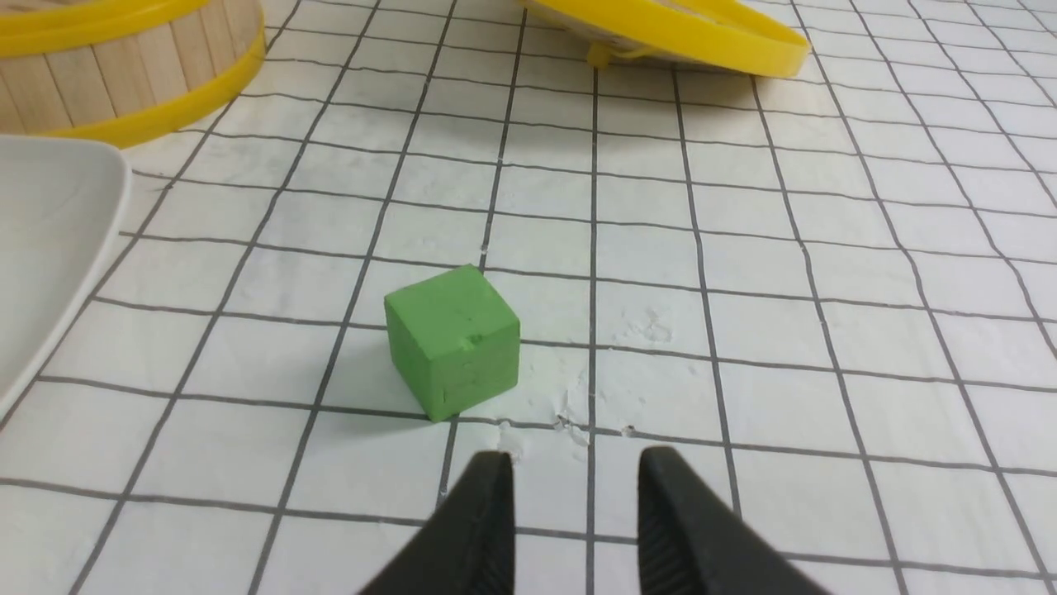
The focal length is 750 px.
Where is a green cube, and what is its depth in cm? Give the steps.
Location: (452, 340)
Edges: (425, 280), (485, 400)
Apparent size = √((485 - 425)² + (400 - 280)²) = 134 px
Physical size ≈ 4.6 cm
Depth = focal length · physical size / apparent size = 750 · 4.6 / 134 = 25.7 cm
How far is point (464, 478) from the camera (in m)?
0.102
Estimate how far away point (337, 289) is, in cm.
30.2
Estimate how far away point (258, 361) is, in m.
0.272
